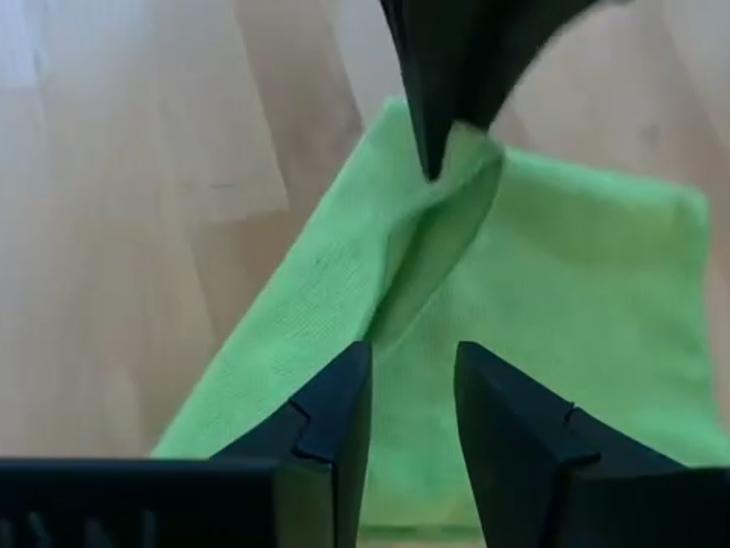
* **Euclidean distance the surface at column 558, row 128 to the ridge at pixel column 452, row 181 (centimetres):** 14.1
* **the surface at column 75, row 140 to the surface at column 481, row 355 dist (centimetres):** 20.6
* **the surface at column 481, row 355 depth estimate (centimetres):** 9.4
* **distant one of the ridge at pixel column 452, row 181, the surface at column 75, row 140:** surface at column 75, row 140
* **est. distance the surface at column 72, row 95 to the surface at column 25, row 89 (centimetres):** 1.9
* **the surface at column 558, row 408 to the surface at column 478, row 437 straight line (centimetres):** 1.9
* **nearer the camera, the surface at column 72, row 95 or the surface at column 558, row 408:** surface at column 558, row 408
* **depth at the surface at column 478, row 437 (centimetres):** 8.6
